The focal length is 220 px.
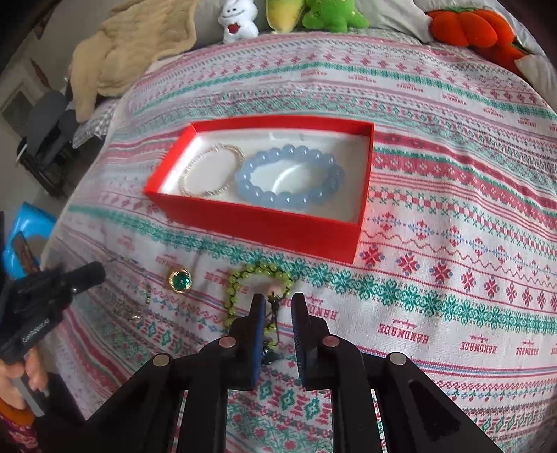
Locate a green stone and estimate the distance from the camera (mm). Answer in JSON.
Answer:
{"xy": [180, 279], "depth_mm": 166}

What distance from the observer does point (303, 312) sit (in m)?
0.097

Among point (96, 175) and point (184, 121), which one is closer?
point (184, 121)

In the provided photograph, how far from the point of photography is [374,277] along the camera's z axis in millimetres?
138

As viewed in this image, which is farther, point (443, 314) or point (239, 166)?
point (239, 166)

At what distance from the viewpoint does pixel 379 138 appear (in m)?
0.187

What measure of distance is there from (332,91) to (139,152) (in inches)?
11.68

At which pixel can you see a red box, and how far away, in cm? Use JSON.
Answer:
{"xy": [264, 226], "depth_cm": 13.9}

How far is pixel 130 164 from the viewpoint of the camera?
0.891ft

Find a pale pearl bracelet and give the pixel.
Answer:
(210, 168)

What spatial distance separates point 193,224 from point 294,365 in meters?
0.145

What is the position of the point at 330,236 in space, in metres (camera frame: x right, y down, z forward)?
(0.029, 0.006, 0.122)

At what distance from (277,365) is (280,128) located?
18.3 cm

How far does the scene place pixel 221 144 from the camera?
192 mm

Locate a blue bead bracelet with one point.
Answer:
[289, 175]

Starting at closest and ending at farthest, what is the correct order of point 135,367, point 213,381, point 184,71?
point 213,381, point 135,367, point 184,71

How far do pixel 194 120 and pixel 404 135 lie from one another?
10.33 inches

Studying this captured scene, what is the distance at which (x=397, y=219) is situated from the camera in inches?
6.00

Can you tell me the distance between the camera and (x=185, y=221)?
0.191 metres

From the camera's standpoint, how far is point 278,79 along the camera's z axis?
0.282 m

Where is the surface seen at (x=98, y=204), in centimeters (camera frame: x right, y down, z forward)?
(-26.5, -3.9, 24.2)

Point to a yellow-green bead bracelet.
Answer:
(257, 279)
